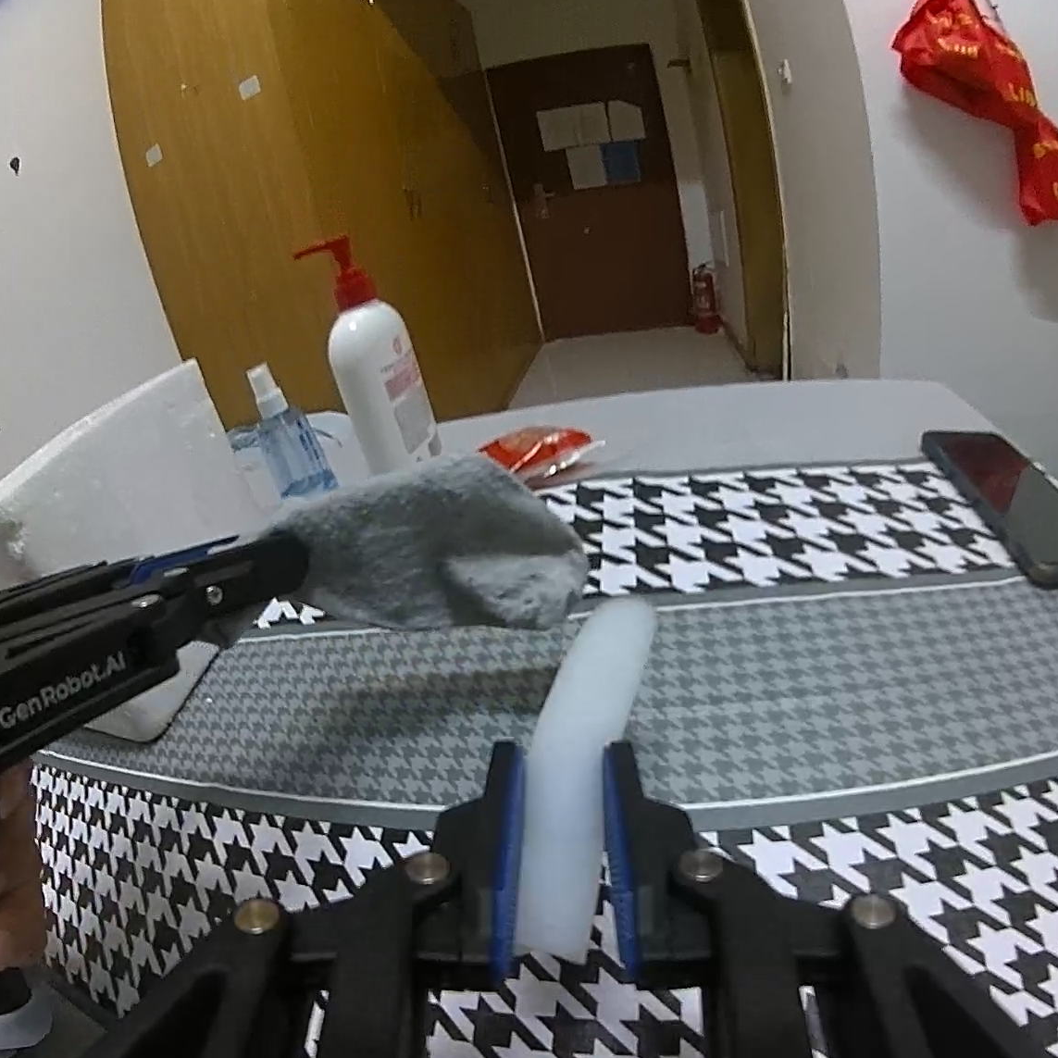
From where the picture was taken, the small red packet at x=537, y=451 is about 14.5 inches away.
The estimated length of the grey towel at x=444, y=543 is 3.6 inches.
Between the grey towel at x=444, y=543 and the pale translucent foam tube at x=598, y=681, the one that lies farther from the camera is the grey towel.
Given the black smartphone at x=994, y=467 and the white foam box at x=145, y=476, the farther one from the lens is the black smartphone.
